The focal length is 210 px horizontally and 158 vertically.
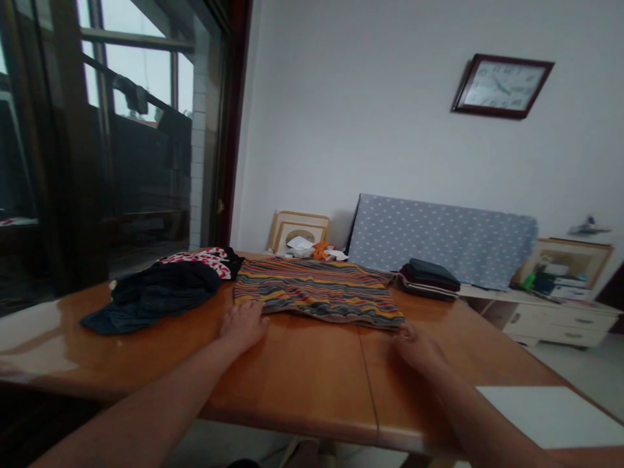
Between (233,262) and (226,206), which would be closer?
(233,262)

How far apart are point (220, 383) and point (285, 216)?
5.151 feet

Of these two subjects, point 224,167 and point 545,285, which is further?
point 545,285

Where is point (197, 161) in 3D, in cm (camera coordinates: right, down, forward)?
(-79.9, -66.6, 149.3)

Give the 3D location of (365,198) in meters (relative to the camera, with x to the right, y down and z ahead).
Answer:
(0.369, -0.325, 1.436)

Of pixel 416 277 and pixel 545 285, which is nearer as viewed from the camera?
pixel 416 277

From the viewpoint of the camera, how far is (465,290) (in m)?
1.567

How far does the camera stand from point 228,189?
153.0 centimetres

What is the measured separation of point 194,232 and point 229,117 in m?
1.101

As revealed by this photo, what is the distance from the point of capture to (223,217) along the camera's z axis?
1.576 m

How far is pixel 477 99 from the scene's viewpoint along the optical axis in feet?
4.548

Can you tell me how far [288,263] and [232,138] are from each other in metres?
1.199

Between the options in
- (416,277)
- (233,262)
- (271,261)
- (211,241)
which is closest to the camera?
(416,277)

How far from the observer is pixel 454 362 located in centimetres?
45.5

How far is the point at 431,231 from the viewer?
1511 mm

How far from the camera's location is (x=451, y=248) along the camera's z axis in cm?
156.0

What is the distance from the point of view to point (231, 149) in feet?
4.726

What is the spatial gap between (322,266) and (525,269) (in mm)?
2018

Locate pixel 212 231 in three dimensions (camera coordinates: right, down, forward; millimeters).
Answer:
(-766, -21, 1613)

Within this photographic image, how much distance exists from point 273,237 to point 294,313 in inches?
54.98

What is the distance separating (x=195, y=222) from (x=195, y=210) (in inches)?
5.37

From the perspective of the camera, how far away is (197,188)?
153.7cm

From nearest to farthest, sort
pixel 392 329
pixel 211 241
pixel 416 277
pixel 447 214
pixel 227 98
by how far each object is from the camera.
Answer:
pixel 392 329 < pixel 416 277 < pixel 227 98 < pixel 447 214 < pixel 211 241
